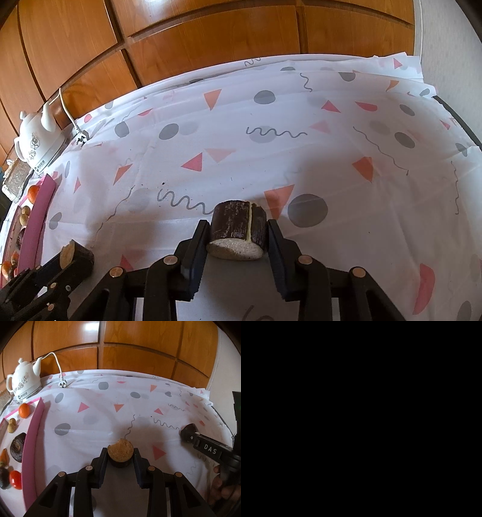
Which sits closer to the camera, the surface at column 64, row 452 or the surface at column 146, row 357, in this frame? Answer: The surface at column 64, row 452.
Which sits closer to the camera, the surface at column 122, row 442 or the surface at column 95, row 418, in this frame? Answer: The surface at column 122, row 442.
Which sits closer to the camera, the surface at column 115, row 503 or the surface at column 162, row 356, in this frame? Answer: The surface at column 115, row 503.
What's the z-distance of the surface at column 141, row 478 from the camera? I need it in inches. No need to be exact. Answer: 3 inches.
How far is the surface at column 115, row 503 away from the surface at column 64, row 452? I need it in inches. No need to be exact. Answer: 4 inches.
